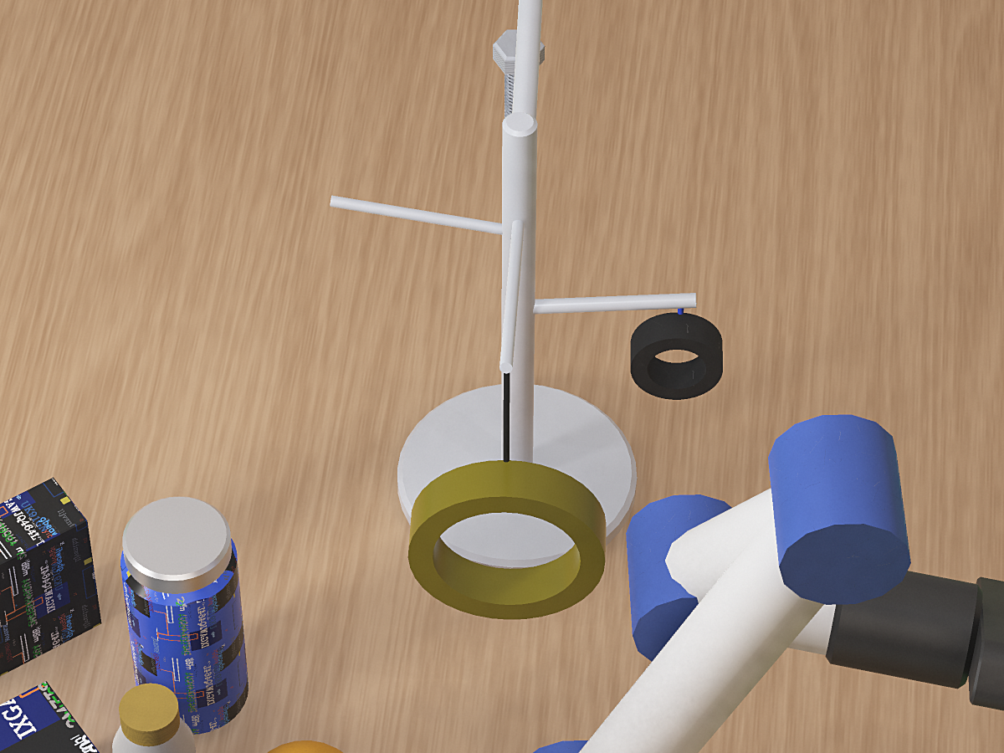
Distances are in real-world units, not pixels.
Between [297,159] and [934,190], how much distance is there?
39.6 centimetres

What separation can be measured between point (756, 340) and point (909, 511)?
154 millimetres

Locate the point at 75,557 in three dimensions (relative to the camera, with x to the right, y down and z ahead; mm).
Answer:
(-230, 98, 1877)

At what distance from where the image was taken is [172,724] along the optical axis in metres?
1.76

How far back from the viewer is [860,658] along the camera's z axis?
164.0 cm

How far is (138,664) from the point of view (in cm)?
184.9

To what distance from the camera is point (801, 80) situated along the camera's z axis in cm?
221.9

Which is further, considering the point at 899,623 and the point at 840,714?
the point at 840,714

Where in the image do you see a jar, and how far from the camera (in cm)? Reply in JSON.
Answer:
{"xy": [186, 608], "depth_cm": 179.2}

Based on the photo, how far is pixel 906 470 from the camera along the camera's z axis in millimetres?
2005

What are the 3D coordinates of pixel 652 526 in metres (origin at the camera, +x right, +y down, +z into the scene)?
(0.071, 0.071, 1.658)

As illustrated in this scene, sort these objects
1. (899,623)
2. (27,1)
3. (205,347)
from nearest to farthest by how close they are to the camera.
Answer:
1. (899,623)
2. (205,347)
3. (27,1)

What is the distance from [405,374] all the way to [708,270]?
200 millimetres

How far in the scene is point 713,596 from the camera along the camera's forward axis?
1580mm

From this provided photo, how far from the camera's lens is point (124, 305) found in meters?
2.09

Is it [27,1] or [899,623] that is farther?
[27,1]

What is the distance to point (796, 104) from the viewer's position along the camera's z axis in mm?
2205

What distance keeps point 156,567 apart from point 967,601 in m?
0.42
